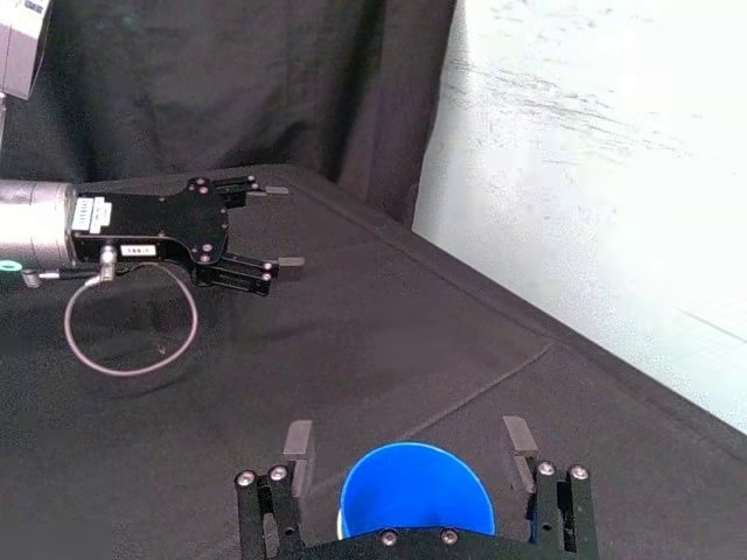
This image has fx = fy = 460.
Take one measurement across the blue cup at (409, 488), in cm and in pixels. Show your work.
Real span ≈ 6.1 cm
Edges: (342, 490), (483, 487)
Apparent span = sqrt((483 - 342)^2 + (490 - 487)^2) = 141 px
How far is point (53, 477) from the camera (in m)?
0.280
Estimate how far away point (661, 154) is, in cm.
60.4
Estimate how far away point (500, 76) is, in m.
0.773
